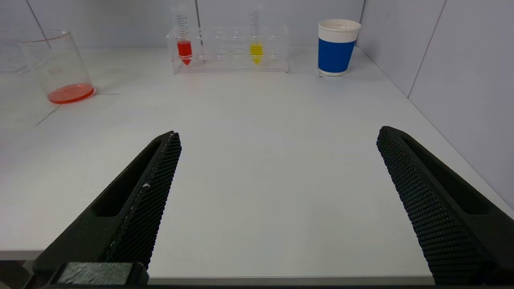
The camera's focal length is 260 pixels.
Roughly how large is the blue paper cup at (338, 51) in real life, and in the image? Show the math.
True size ≈ 11.1 cm
Edges: (338, 75), (339, 19)
Apparent size = √((339 - 338)² + (75 - 19)²) = 56 px
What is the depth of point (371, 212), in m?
0.26
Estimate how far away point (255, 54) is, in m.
0.53
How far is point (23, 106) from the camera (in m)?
0.43
